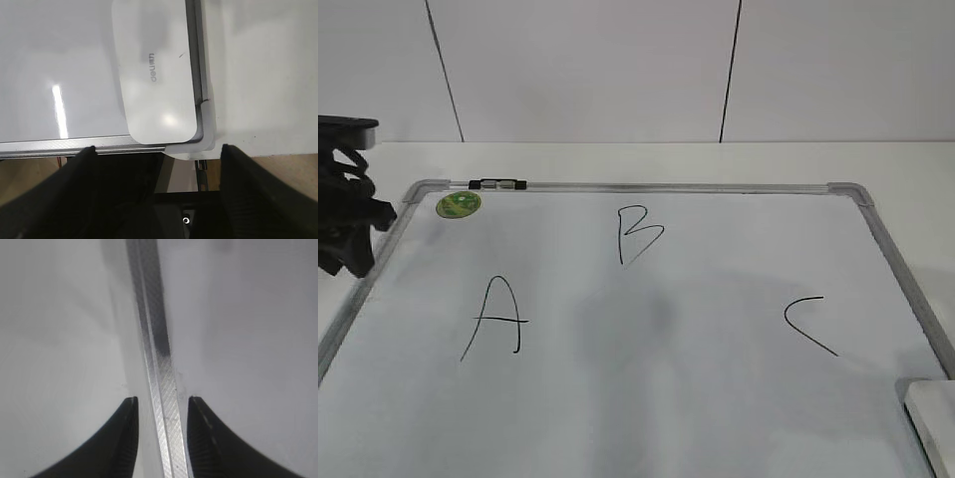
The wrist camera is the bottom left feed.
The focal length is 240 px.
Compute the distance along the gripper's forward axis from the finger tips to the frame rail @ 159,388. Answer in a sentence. The remaining forward travel before the fingers are even with the frame rail @ 159,388 is 4.7 centimeters.
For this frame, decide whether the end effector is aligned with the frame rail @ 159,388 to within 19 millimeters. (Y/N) Y
